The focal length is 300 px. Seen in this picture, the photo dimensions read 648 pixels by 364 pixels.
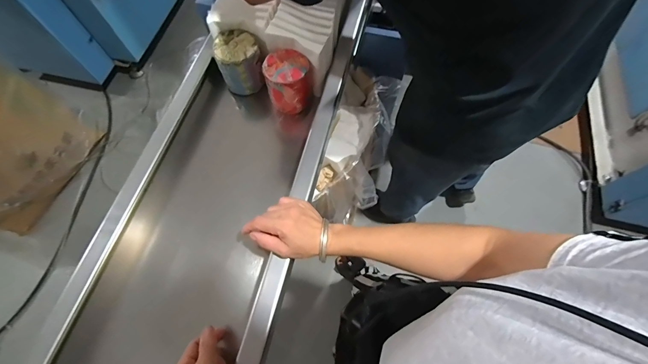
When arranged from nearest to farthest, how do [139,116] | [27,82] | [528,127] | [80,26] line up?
[528,127], [27,82], [80,26], [139,116]

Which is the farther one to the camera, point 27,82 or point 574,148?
point 574,148

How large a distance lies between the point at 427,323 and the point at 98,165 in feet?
5.872

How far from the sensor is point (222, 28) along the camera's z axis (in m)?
0.593

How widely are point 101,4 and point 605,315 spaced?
186.2 centimetres

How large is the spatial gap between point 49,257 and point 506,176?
2.151 meters

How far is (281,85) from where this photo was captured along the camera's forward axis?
55.2cm

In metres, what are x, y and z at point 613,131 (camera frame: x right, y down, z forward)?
(1.365, -0.239, 1.439)

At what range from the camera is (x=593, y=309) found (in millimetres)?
201

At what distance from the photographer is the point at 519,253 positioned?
1.058ft

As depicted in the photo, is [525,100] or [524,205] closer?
[525,100]

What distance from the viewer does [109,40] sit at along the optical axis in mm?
1568

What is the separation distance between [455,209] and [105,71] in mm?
1938

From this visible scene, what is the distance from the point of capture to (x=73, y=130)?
1.402 meters

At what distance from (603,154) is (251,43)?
168.0 centimetres

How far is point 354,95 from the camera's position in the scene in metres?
0.973

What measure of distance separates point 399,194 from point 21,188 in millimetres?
1546

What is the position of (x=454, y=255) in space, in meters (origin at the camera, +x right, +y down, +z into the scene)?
(0.160, 0.091, 0.374)

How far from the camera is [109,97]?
172.3cm

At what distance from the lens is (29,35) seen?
1.488m

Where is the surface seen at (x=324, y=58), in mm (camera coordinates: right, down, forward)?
(0, -229, 565)

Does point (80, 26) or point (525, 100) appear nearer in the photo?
point (525, 100)

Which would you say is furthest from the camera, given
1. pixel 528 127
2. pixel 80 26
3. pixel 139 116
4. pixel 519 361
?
pixel 139 116
